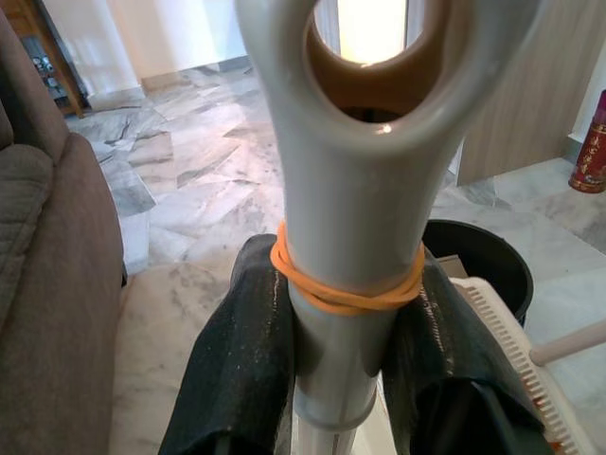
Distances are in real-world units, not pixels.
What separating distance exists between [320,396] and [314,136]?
56 millimetres

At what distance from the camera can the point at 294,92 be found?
6.6 centimetres

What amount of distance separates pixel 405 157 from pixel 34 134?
102.1 centimetres

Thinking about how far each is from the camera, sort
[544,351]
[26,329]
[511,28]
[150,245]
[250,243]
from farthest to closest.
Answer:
[150,245]
[26,329]
[544,351]
[250,243]
[511,28]

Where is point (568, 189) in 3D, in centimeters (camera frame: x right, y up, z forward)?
(87.7, 12.6, 127.8)

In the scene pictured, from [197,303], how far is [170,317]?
0.256 feet

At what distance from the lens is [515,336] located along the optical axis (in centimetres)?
47.1

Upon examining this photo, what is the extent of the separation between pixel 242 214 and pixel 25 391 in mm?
931

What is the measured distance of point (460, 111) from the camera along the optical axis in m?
0.067

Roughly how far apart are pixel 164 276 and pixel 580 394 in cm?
109.6

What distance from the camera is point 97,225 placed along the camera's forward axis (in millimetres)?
923

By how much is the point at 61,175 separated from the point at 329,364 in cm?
97.6

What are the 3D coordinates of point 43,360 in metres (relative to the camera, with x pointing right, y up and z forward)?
(-0.382, -0.195, 0.562)

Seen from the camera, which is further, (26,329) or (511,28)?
(26,329)

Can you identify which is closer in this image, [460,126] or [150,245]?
[460,126]

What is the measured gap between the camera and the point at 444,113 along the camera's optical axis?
2.63 inches

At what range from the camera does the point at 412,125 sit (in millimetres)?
68

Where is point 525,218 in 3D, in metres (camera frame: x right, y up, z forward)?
(0.684, 0.026, 1.191)

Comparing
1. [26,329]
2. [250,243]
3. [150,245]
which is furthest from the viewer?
[150,245]

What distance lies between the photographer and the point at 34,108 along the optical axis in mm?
869

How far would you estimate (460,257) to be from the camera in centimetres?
81.9

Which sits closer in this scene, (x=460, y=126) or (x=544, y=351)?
(x=460, y=126)

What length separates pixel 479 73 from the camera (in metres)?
0.063
